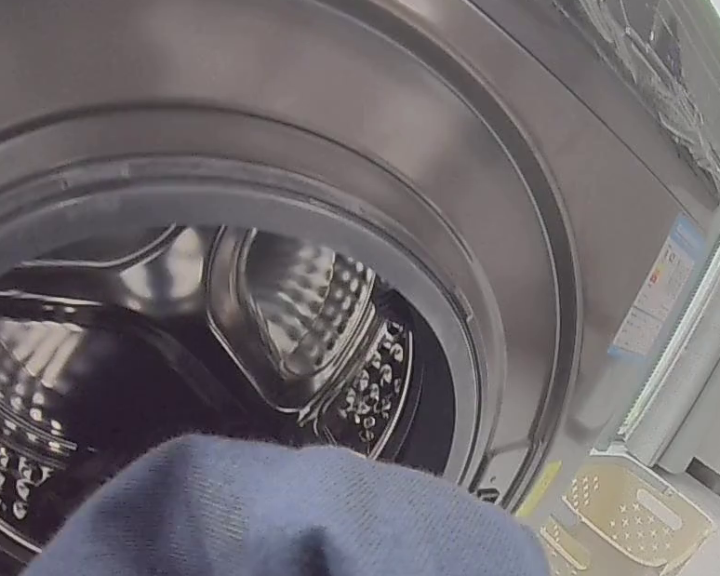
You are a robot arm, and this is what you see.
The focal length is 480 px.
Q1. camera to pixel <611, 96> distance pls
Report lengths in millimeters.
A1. ~210 millimeters

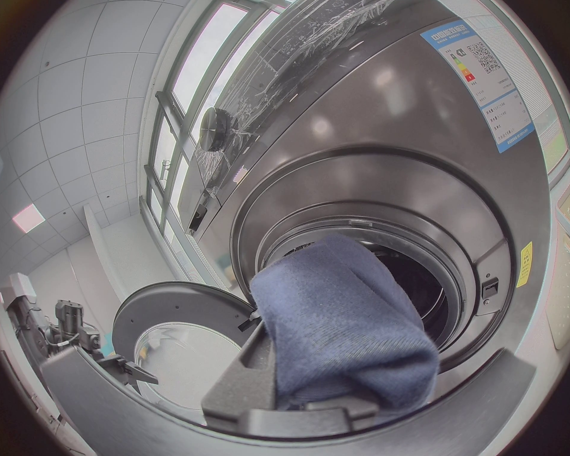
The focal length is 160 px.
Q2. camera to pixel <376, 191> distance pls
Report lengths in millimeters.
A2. ~122 millimeters

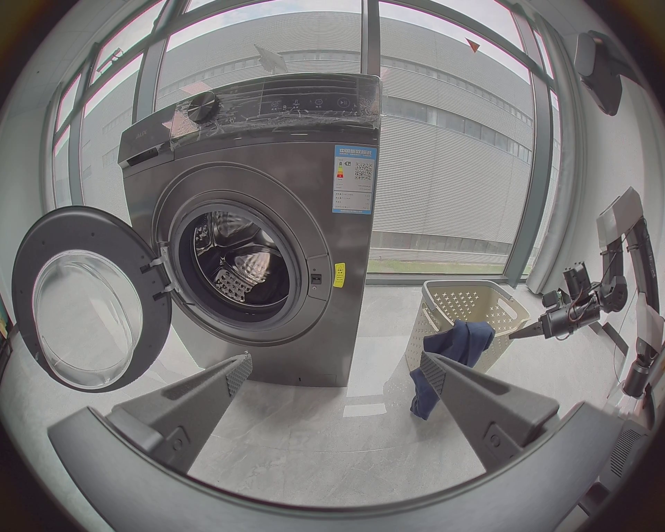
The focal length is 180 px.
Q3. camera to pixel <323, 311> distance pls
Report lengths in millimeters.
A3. ~396 millimeters

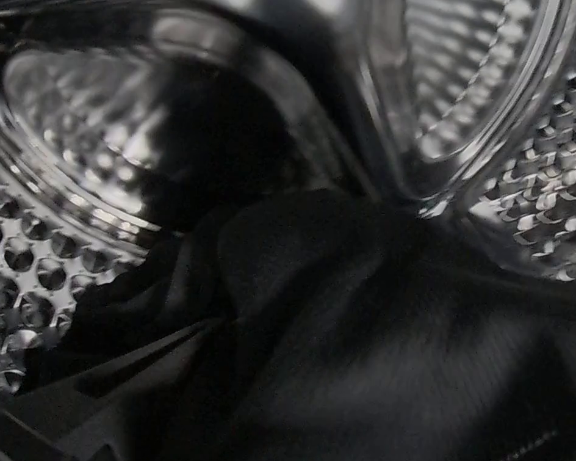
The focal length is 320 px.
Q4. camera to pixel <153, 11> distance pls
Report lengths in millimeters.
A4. ~152 millimeters

